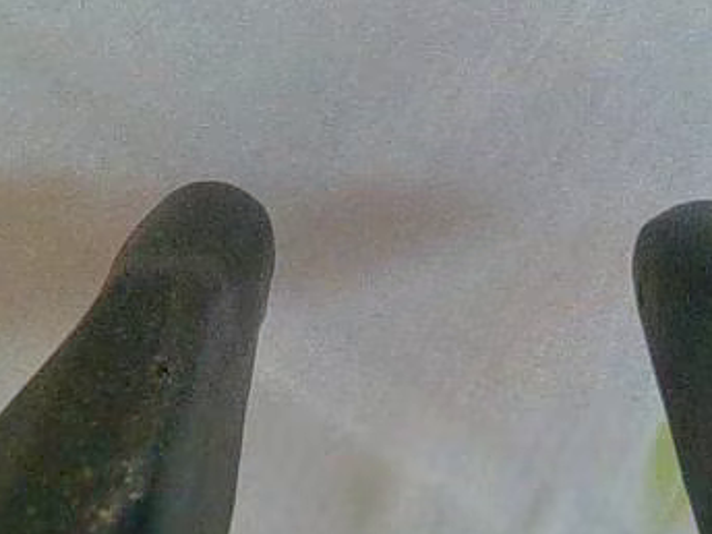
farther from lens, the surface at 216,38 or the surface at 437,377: The surface at 437,377
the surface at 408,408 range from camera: 14.1 cm
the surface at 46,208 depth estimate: 12.4 cm
